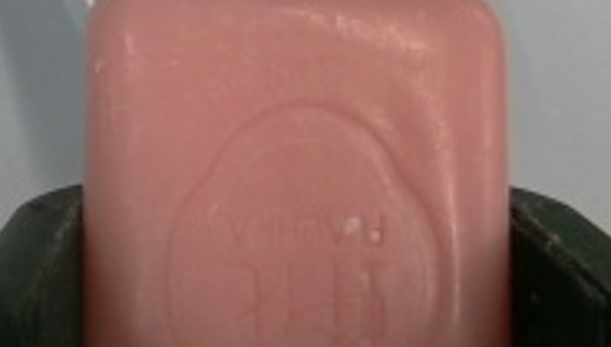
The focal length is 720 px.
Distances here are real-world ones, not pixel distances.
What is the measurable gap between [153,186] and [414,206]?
3.0 cm

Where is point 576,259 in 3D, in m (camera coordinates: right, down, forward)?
(0.028, 0.009, 0.079)

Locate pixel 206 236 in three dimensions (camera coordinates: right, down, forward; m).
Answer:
(-0.011, 0.007, 0.080)

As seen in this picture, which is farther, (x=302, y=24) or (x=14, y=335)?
(x=302, y=24)

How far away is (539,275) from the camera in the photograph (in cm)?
8.3

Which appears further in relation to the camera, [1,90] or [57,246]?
[1,90]

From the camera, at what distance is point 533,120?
8.02 inches

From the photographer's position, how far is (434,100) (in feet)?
0.278

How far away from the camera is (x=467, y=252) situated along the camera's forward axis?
3.32 inches

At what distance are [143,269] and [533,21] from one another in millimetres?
165

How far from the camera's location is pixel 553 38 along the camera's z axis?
212 millimetres

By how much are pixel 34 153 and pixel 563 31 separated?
0.490 ft

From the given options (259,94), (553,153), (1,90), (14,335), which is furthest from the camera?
(553,153)

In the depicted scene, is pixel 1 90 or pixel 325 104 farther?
pixel 1 90

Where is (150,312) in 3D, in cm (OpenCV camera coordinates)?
(-1.8, 1.6, 7.9)

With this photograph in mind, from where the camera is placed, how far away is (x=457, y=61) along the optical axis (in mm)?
86

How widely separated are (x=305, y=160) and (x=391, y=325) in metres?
0.021

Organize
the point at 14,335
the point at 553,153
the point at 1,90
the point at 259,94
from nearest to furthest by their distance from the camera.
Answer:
the point at 14,335, the point at 259,94, the point at 1,90, the point at 553,153

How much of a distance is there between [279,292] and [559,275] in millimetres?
30

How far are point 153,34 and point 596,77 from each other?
16.4 centimetres

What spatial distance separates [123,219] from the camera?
0.264ft

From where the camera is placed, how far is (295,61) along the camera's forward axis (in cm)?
8.3

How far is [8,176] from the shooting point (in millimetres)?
161
